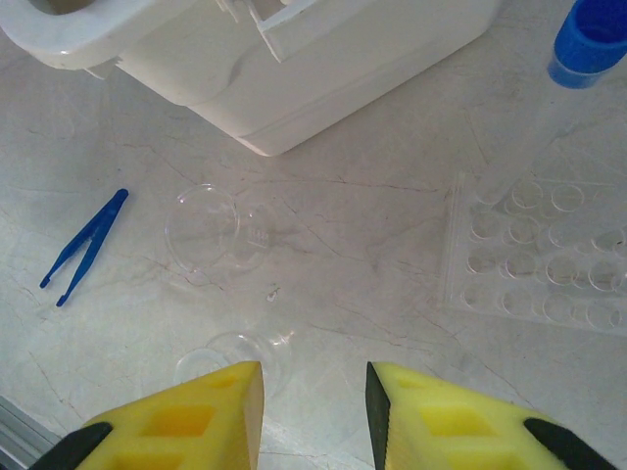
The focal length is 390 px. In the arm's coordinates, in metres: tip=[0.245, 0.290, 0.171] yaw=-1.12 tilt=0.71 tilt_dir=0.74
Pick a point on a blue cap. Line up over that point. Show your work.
Blue cap: at (591, 41)
Where the gripper would land: (375, 343)
Error right in the image ≈ 0.066 m
Error up in the image ≈ 0.074 m
Image right, in the arm's axes = (cos(yaw), sin(yaw)) = (cos(-1.12), sin(-1.12)) = (0.436, -0.900)
Image up, in the arm's axes = (-sin(yaw), cos(yaw)) = (0.900, 0.436)
Move = error right × image right + error up × image up = 0.066 × (0.436, -0.900) + 0.074 × (0.900, 0.436) = (0.095, -0.027) m
Target = tip + move = (0.245, 0.290) + (0.095, -0.027) = (0.340, 0.263) m
Distance to move = √(0.095² + (-0.027)²) = 0.099 m
Lined up to begin with (within 0.02 m)? 0.099 ≥ 0.02, so no
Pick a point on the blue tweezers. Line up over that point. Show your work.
Blue tweezers: at (96, 230)
Where the gripper would land: (375, 343)
Error right in the image ≈ -0.218 m
Error up in the image ≈ 0.089 m
Image right, in the arm's axes = (cos(yaw), sin(yaw)) = (cos(-1.12), sin(-1.12)) = (0.436, -0.900)
Image up, in the arm's axes = (-sin(yaw), cos(yaw)) = (0.900, 0.436)
Move = error right × image right + error up × image up = -0.218 × (0.436, -0.900) + 0.089 × (0.900, 0.436) = (-0.015, 0.235) m
Target = tip + move = (0.245, 0.290) + (-0.015, 0.235) = (0.230, 0.525) m
Distance to move = √((-0.015)² + 0.235²) = 0.235 m
Lined up to begin with (within 0.02 m)? 0.235 ≥ 0.02, so no
